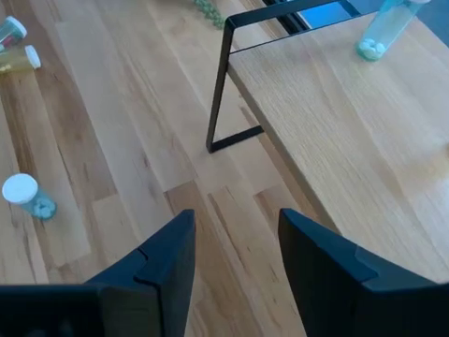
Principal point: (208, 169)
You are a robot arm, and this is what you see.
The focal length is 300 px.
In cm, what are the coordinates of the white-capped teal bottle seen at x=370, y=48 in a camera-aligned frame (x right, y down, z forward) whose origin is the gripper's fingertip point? 11.8, -11.7, 13.7
